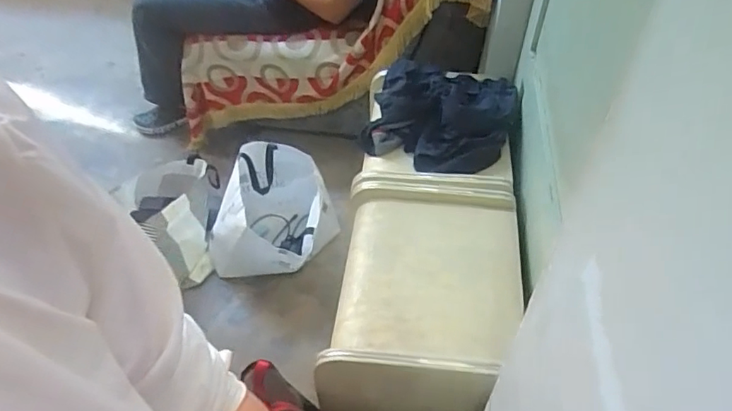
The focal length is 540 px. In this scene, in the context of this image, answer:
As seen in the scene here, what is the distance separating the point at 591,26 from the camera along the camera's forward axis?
1.173 meters

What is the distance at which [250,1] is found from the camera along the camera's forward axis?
1.746 metres

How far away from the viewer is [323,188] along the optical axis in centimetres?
171.0

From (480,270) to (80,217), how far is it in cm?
96.3

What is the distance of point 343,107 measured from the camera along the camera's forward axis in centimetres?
191.3

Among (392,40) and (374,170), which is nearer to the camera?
(374,170)

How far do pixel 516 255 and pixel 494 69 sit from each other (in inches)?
26.53

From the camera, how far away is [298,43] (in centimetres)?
175.8

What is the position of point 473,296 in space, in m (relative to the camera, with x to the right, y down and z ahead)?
(0.216, 0.179, 1.051)

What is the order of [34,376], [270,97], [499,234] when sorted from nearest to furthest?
[34,376] < [499,234] < [270,97]

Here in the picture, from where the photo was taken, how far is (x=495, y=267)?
3.548ft

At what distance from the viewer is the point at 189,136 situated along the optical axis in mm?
2025

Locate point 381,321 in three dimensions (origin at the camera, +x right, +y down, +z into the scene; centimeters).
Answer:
(3.3, 22.2, 104.0)

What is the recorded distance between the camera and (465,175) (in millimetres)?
1280

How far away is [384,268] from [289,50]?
0.939 meters

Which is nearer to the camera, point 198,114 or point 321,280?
point 321,280

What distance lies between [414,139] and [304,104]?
2.203ft

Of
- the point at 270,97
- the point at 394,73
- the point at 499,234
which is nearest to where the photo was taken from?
the point at 499,234

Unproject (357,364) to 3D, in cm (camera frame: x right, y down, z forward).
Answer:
(-1.2, 28.9, 99.0)

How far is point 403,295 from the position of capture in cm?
106.9

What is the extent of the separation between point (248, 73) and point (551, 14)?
3.331 ft

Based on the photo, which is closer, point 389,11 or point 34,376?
point 34,376

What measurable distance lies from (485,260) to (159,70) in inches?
54.32
